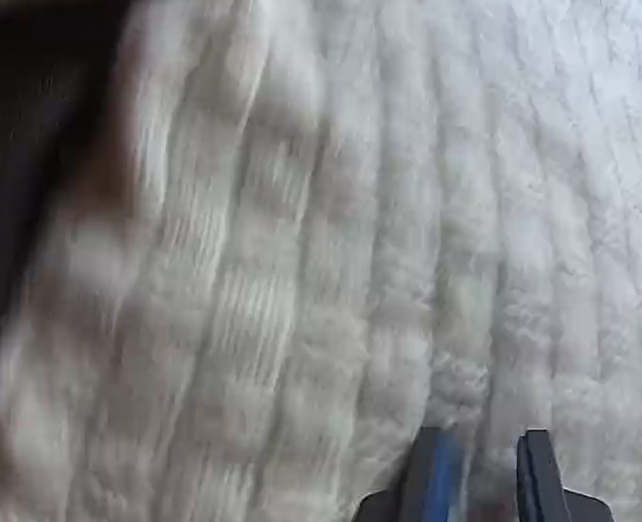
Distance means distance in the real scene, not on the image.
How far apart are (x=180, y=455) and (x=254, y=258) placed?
0.045m

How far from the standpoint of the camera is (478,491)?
11.9 cm

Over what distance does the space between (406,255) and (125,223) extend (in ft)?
0.216

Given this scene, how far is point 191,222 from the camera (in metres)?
0.129

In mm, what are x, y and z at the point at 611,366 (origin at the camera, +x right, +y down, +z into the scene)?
(78, 29, 144)

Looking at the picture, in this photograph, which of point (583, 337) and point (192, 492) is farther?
point (583, 337)

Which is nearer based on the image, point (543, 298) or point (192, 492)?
point (192, 492)

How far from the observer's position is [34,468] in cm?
10.2

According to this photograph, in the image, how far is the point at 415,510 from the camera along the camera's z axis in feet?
0.296

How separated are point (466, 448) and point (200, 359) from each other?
0.061 m

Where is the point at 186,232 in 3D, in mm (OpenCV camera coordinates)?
(-30, -6, 128)

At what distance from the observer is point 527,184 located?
6.48 inches

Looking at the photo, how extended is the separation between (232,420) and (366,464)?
29mm

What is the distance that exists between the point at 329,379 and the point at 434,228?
0.159ft

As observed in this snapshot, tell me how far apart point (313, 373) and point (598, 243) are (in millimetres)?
99

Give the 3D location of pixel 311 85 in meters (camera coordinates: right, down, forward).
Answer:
(-0.004, -0.047, 0.154)

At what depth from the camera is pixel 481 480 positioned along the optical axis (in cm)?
12.1

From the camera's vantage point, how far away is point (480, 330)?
137 millimetres

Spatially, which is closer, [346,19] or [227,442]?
[227,442]

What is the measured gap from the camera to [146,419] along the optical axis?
0.364ft

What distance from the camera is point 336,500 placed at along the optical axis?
11.3cm
